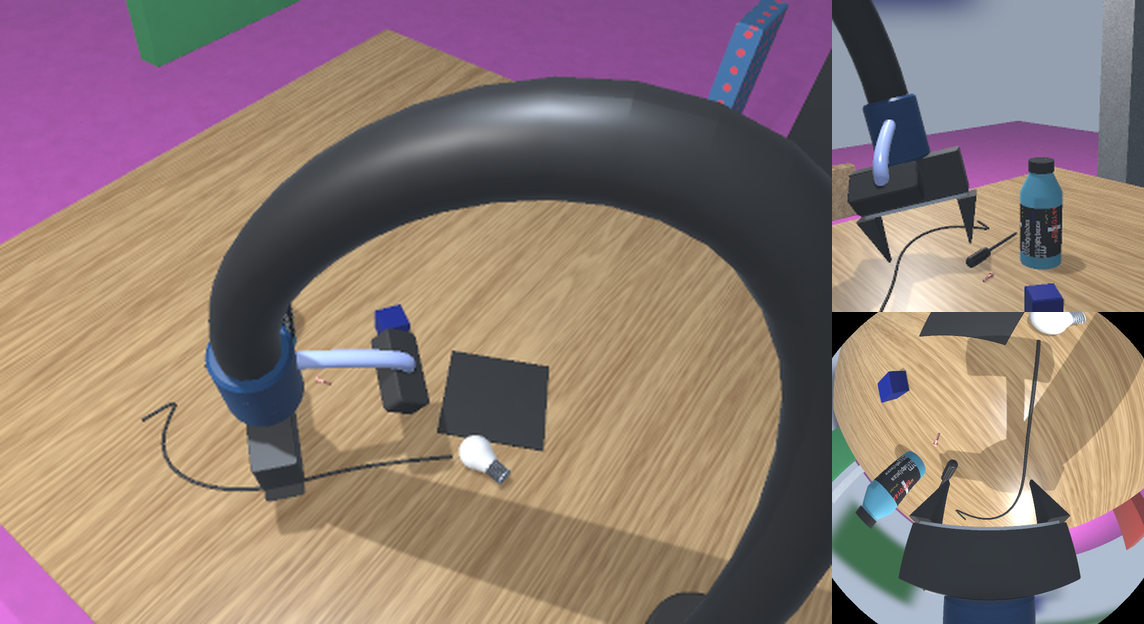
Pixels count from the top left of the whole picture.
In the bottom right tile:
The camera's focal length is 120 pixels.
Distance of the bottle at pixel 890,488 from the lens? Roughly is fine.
Maybe 110 mm.

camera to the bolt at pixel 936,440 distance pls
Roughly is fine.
134 mm, roughly.

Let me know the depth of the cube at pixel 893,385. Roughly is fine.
Somewhere near 78 mm.

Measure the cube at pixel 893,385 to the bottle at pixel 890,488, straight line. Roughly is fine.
Around 121 mm.

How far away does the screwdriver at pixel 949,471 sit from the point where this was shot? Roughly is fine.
Around 146 mm.

